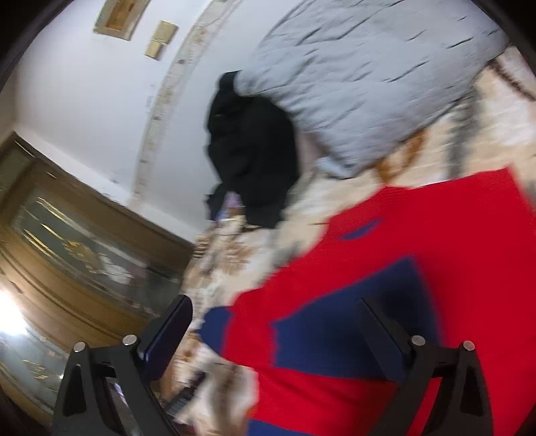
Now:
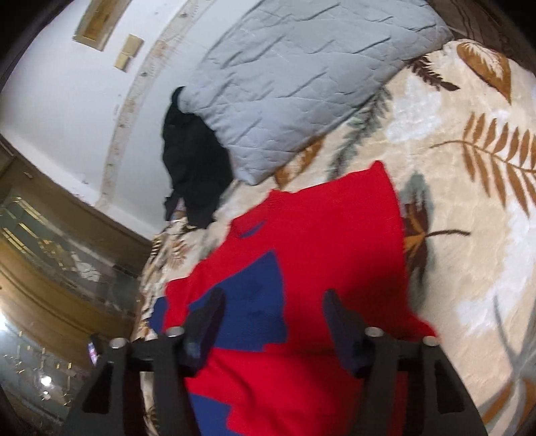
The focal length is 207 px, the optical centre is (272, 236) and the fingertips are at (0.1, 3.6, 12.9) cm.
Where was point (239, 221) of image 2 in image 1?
[340, 220]
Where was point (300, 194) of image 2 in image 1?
[425, 190]
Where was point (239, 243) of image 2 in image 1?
[344, 246]
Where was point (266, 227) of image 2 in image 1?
[383, 227]
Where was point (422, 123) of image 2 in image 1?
[523, 129]
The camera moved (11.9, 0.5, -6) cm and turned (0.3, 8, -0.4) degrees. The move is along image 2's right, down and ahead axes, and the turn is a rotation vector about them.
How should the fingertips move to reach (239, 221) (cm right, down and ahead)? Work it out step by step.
Same point in image 1: (340, 220)
Lens distortion: small
Without the rotation = (340, 220) rotated by (-0.3, -8, 0.4) degrees = (309, 222)
Shift in x = 309 - 239 = 70 px
Pixels from centre = 309 - 272 = 37 px
Depth = (focal length * move right - pixels from centre * move ahead) / shift = (207 * 11.9 - 37 * (-6)) / 70 = (2463.3 - (-222)) / 70 = 2685.3 / 70 = 38.4 cm
Right of the camera = (x - centre x) * depth / focal length = (239 - 272) * 38.4 / 207 = -6.1 cm
Down from the camera = (y - centre y) * depth / focal length = (221 - 236) * 38.4 / 207 = -2.8 cm
From the fingertips = (right, down, depth) - fingertips = (-6.1, -2.8, 38.4) - (0.1, 3.6, 12.9) = (-6.2, -6.4, 25.5) cm
Between the fingers? no
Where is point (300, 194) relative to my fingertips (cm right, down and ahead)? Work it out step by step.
Same point in image 1: (425, 190)
Lens distortion: too large to triangulate
Depth by eye: about 28.0 cm
Right of the camera: about 4.0 cm
Down from the camera: about -5.9 cm
From the fingertips = (right, down, depth) - fingertips = (4.0, -5.9, 28.0) - (0.1, 3.6, 12.9) = (3.9, -9.5, 15.1) cm
Between the fingers? no
